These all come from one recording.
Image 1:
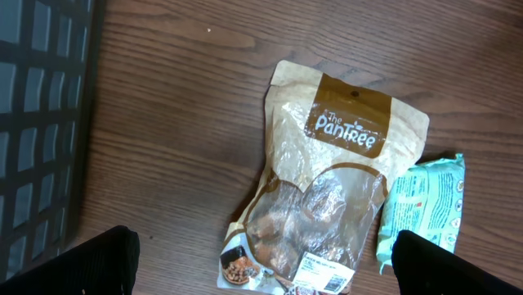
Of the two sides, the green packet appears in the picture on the right.
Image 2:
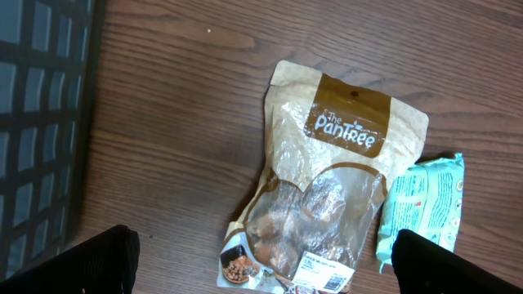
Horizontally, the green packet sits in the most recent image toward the right.
